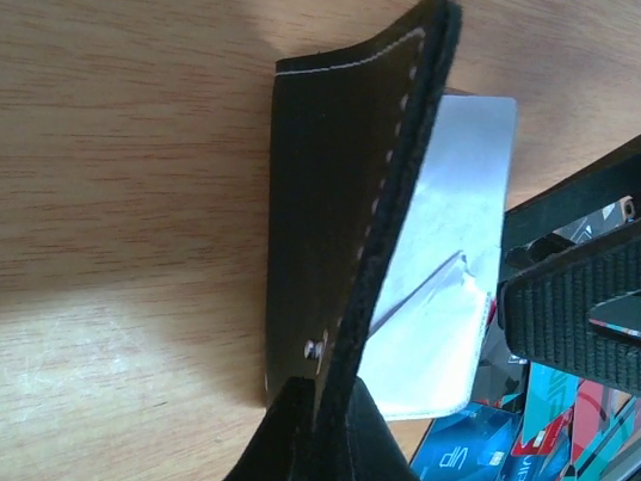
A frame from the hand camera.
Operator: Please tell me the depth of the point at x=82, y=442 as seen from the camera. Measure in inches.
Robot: 5 inches
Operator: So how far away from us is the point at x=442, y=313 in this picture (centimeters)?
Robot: 13 centimeters
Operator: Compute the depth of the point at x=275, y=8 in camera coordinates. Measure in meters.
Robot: 0.11 meters
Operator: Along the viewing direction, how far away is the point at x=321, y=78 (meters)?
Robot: 0.10 meters
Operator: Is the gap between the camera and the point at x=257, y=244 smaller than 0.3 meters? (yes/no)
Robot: yes
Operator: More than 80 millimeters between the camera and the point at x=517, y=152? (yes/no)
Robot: yes
